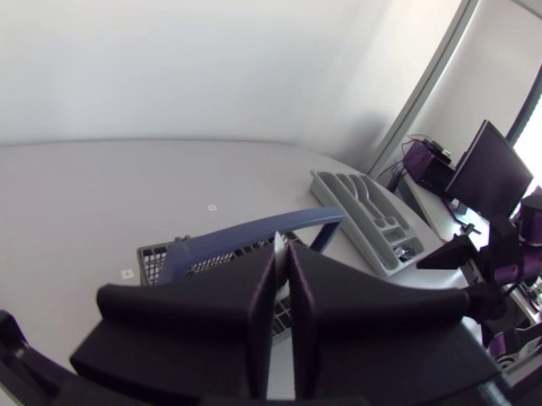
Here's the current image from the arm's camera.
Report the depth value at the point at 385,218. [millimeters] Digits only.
736
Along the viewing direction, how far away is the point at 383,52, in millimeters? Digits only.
875
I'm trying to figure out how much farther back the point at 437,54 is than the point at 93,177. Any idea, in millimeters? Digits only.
285
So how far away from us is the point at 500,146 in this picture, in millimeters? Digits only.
928
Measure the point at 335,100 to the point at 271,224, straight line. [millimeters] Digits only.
888
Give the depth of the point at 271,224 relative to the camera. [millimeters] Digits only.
213
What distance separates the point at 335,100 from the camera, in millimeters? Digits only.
947
